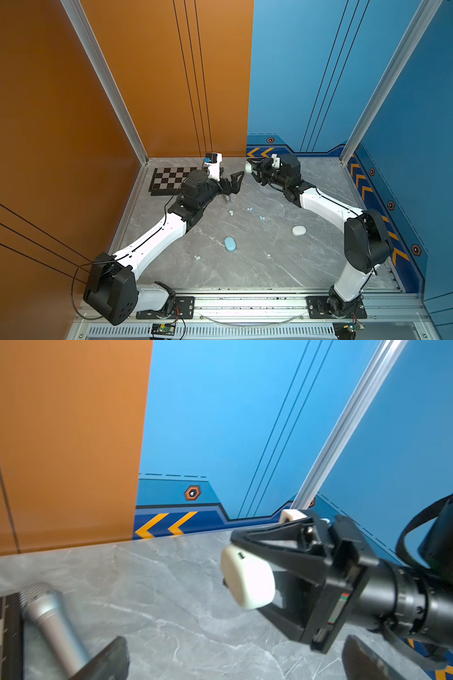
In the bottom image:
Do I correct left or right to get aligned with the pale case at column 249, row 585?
Hmm, right.
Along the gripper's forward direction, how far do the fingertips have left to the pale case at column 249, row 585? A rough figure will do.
Approx. 3 inches.
